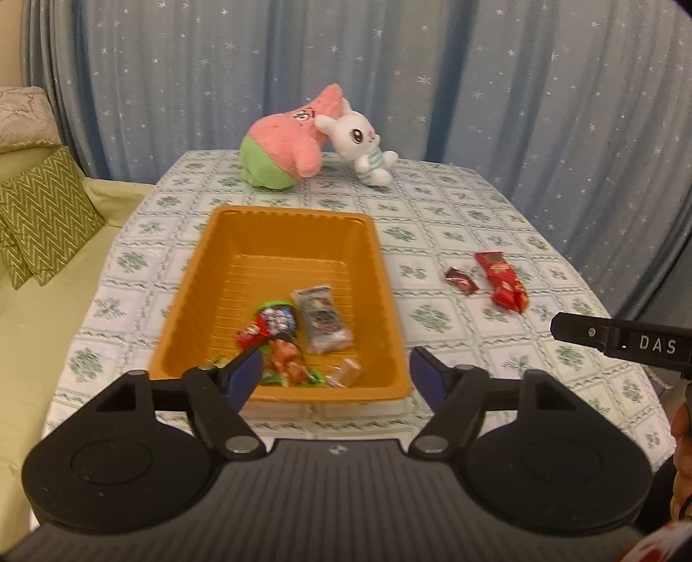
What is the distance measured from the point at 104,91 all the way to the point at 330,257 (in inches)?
44.45

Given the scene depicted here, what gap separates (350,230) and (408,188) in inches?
11.29

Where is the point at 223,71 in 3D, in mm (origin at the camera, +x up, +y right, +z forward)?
(583, -326, 753)

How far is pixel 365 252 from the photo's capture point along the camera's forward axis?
0.389 m

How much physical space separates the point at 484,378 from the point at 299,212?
357 millimetres

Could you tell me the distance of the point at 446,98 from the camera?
2.492ft

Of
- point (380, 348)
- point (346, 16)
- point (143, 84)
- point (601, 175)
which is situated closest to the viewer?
point (380, 348)

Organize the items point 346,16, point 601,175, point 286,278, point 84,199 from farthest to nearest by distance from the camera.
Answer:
point 84,199
point 601,175
point 346,16
point 286,278

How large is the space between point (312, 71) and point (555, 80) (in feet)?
2.272

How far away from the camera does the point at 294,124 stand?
0.532 meters

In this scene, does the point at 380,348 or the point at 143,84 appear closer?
the point at 380,348

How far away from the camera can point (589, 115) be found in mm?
636

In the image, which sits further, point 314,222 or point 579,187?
point 579,187

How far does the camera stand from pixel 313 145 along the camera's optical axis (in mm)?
516

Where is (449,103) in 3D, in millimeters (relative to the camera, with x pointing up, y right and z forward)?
(473, 314, 770)

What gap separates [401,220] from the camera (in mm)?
539

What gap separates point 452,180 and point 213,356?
2.184 feet

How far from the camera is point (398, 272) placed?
0.440 meters

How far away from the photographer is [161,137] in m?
0.921

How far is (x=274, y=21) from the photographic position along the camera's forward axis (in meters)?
0.698

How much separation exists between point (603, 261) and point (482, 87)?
0.863 metres

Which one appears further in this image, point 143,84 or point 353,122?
point 143,84

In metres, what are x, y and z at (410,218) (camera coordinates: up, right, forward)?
(0.097, 0.129, 0.549)
